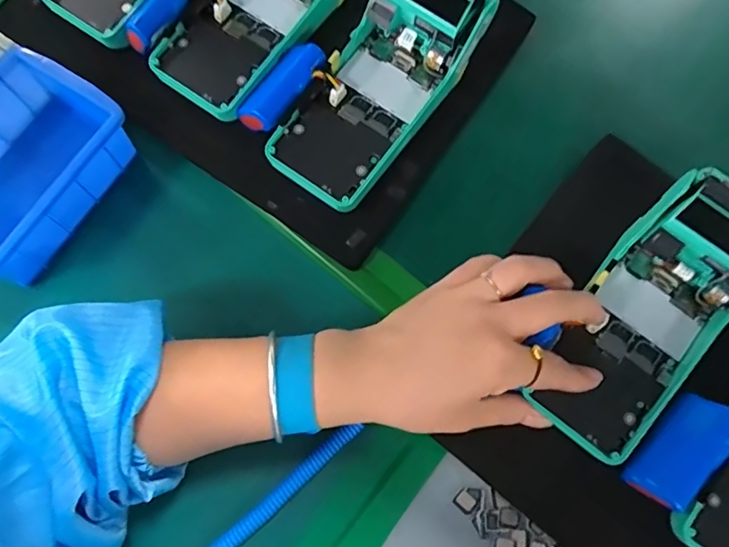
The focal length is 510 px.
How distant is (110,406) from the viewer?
241 mm

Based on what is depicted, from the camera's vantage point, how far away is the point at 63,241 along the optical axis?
13.86 inches

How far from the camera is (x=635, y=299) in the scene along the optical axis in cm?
33.4

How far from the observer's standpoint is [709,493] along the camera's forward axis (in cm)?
29.9

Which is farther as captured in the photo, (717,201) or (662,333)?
(662,333)

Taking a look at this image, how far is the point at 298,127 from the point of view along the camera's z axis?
356 mm

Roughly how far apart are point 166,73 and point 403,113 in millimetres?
168

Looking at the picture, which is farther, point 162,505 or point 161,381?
point 162,505

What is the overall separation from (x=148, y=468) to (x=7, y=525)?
7.0cm

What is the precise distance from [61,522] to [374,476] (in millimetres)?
181

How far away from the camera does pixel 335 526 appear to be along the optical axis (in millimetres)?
319

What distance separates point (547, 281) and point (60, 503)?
0.28 m

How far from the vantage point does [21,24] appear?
0.39m

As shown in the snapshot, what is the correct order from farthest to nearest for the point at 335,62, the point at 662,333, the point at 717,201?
the point at 335,62 → the point at 662,333 → the point at 717,201

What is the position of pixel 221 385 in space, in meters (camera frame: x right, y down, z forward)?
(-0.080, 0.063, 0.278)

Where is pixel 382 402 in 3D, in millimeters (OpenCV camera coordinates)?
(9, 71, 274)

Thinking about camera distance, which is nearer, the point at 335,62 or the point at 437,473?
the point at 437,473

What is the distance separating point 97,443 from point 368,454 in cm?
16.7

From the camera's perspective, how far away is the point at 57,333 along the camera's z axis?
25.2cm

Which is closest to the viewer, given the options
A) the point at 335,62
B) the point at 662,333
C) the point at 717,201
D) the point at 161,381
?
the point at 161,381

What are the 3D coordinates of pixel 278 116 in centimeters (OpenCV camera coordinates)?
(-5.9, -10.5, 35.2)

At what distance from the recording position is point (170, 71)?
36.1 cm

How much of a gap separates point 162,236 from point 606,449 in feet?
1.08
